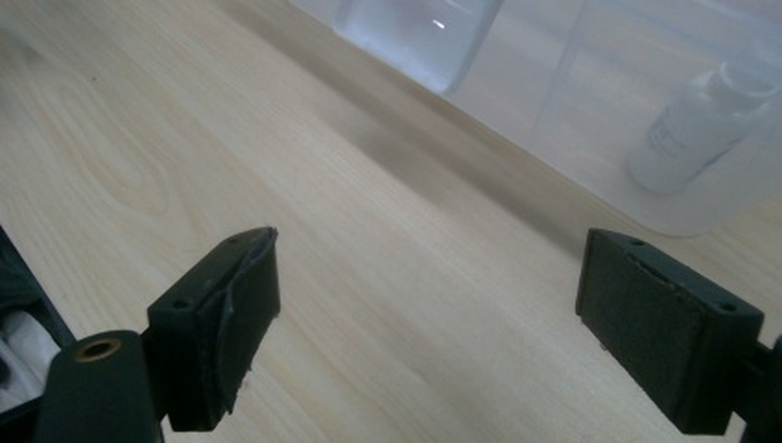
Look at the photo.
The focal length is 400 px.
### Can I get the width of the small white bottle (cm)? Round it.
3cm

